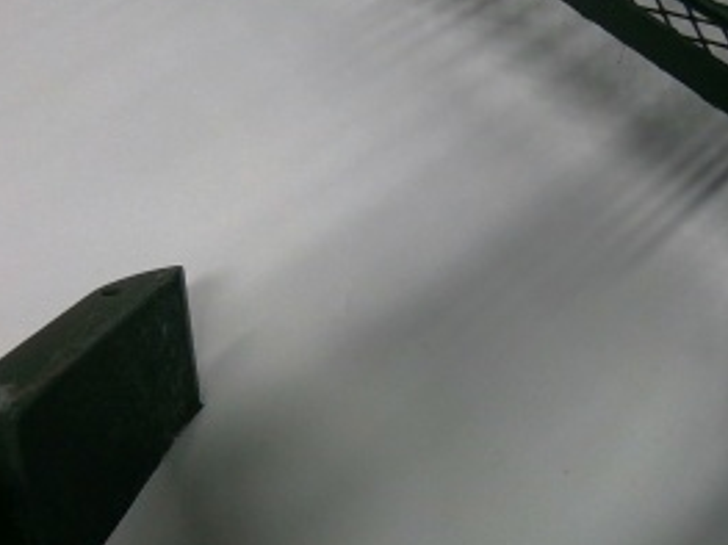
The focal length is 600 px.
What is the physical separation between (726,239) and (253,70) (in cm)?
14.1

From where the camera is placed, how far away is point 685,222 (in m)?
0.145

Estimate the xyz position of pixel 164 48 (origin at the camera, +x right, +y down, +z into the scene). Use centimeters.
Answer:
(-6.2, -7.0, 19.2)

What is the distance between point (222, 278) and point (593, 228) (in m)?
0.094

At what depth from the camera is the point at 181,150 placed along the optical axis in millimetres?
173

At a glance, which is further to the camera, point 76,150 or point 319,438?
point 76,150

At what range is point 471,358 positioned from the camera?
0.444 ft

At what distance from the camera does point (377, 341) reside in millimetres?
140

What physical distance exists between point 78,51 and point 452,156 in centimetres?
12.5

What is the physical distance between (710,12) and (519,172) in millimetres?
58

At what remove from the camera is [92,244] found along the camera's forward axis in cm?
16.2

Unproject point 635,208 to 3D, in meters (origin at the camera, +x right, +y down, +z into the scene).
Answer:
(0.070, -0.016, 0.148)

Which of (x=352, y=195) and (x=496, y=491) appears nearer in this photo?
(x=496, y=491)

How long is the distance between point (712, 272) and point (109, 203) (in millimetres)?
157

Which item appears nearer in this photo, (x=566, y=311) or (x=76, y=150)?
(x=566, y=311)

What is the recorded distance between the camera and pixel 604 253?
144 mm

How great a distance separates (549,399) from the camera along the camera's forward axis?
129mm

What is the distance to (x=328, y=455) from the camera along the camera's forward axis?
0.130 m

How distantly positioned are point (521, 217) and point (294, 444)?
77mm

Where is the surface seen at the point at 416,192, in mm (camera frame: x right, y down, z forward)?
(14, -21, 157)

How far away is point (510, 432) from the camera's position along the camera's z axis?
5.01 inches
